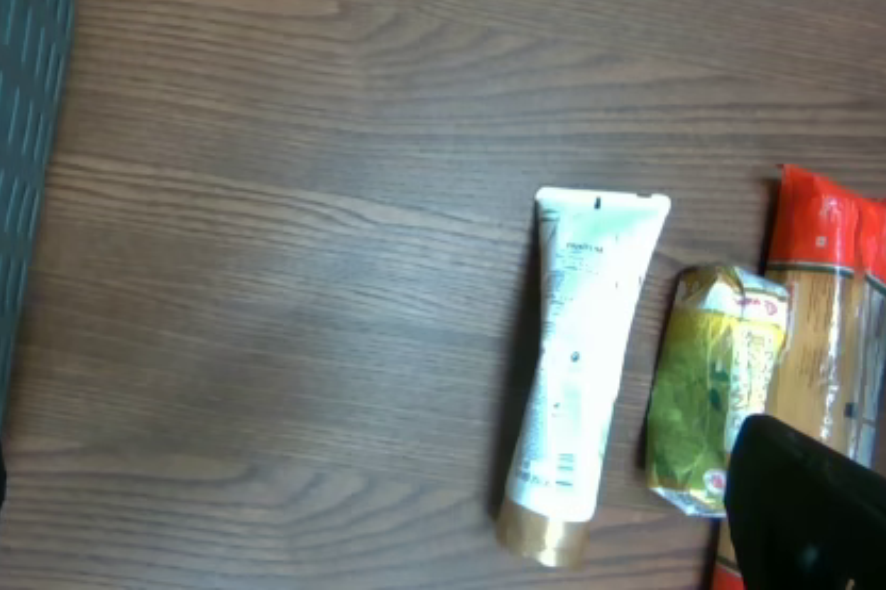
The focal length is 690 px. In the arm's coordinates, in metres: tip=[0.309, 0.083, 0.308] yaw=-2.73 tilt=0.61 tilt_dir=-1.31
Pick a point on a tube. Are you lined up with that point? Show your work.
Tube: pixel (599, 226)
Spot straight below the gripper: (294, 342)
Offset right in the image ≈ 0.172 m
Offset up in the image ≈ 0.068 m
Image right, in the arm's axes = (cos(yaw), sin(yaw)) = (cos(-2.73), sin(-2.73)) = (-0.916, -0.400)
Image up, in the arm's axes = (-sin(yaw), cos(yaw)) = (0.400, -0.916)
Move = offset right * image right + offset up * image up = 0.172 * (-0.916, -0.400) + 0.068 * (0.400, -0.916) = (-0.130, -0.131) m
New position = tip + move = (0.309, 0.083) + (-0.130, -0.131) = (0.179, -0.048) m
Distance to move = sqrt((-0.130)^2 + (-0.131)^2) = 0.185 m
Lined up (within 0.02 m)? 0.185 >= 0.02, so no
